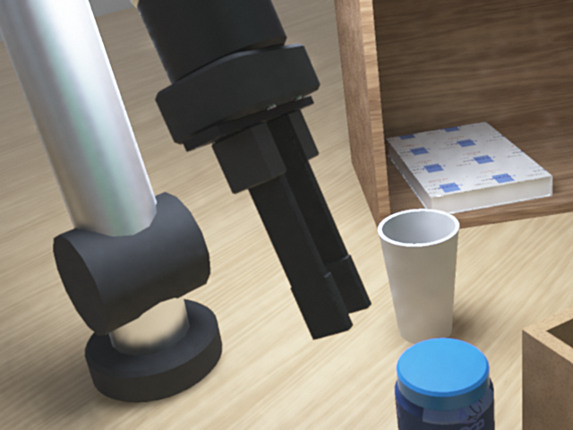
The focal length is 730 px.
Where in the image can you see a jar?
[444, 387]

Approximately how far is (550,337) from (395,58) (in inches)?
25.94

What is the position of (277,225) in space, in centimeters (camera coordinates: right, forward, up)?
(-0.5, 40.2, -0.6)

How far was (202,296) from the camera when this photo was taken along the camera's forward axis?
31.98 inches

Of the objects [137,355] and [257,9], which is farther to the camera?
[137,355]

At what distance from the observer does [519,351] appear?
2.113 feet

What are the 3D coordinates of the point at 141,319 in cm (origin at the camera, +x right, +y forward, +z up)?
(-12.8, 64.7, -9.2)

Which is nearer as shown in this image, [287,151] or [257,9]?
[257,9]

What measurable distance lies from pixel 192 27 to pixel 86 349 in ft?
1.338

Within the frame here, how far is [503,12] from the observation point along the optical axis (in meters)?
1.028

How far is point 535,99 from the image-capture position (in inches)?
42.72

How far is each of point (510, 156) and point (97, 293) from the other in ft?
1.914

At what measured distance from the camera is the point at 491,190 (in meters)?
0.875

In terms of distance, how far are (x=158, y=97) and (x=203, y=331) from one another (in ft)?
1.142

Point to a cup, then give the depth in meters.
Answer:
[421,270], 0.630 meters

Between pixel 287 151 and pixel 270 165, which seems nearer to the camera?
pixel 270 165

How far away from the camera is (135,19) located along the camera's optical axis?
8.787 ft

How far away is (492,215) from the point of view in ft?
2.834

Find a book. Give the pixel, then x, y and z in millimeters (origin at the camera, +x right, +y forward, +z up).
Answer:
[467, 168], at (234, 928, 59)

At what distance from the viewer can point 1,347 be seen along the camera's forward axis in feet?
2.547
